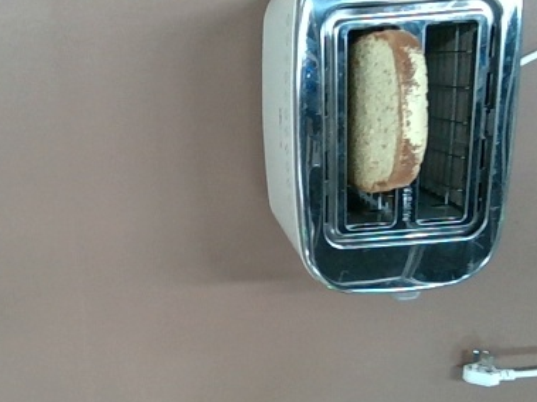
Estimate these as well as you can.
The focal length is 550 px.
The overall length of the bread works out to ten centimetres.
